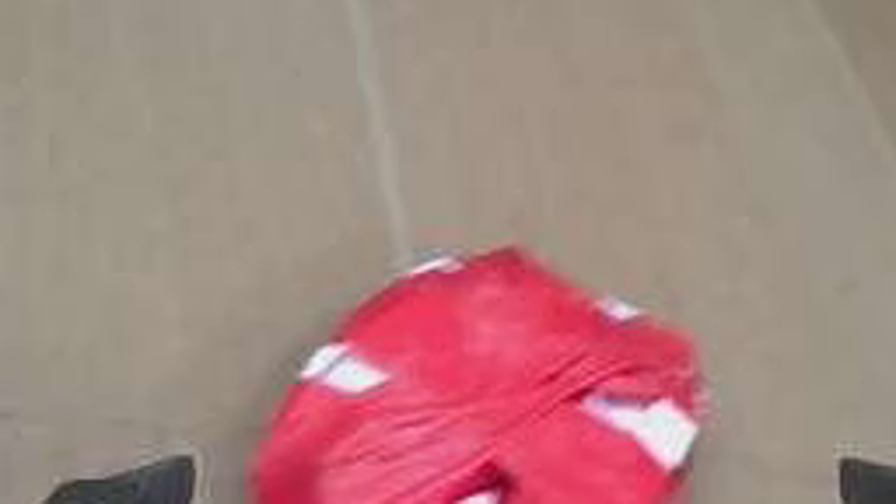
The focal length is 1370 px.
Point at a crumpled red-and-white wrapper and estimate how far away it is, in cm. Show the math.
Position in the image: (474, 453)
Edges: (276, 419), (699, 432)
Size in pixels = √((699 − 276)² + (432 − 419)²) = 423 px
Physical size ≈ 7.1 cm
Distance = focal length × physical size / size in pixels = 1370 × 7.1 / 423 = 23.0 cm
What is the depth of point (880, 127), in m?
0.365
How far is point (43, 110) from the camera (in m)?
0.281
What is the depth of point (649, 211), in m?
0.313
